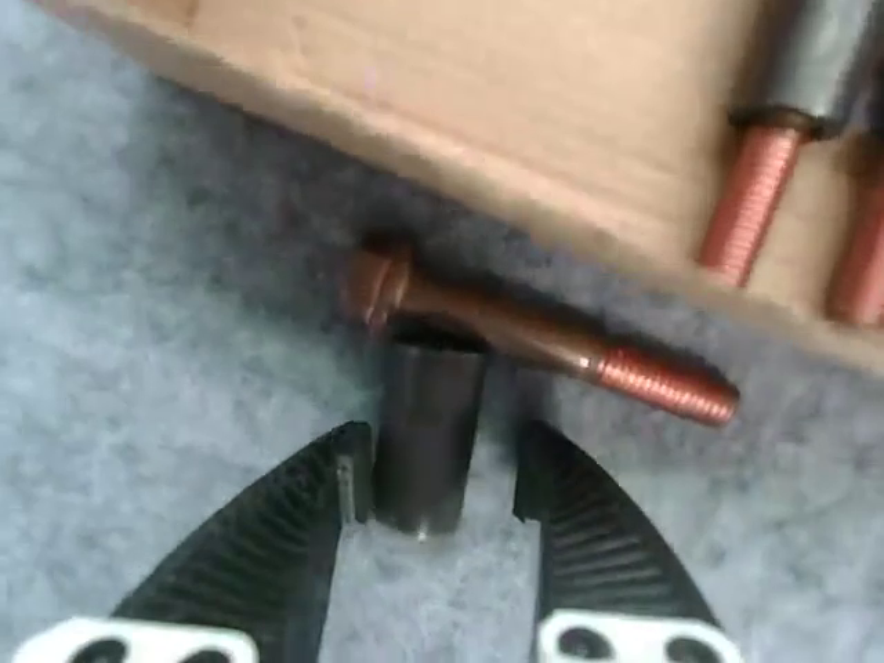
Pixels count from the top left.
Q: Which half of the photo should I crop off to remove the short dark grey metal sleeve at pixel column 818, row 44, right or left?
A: right
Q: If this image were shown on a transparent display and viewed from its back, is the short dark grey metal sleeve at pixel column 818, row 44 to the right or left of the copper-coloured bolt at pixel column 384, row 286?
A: left
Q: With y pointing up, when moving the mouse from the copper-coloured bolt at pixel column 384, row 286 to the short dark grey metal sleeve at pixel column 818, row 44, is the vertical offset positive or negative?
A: positive
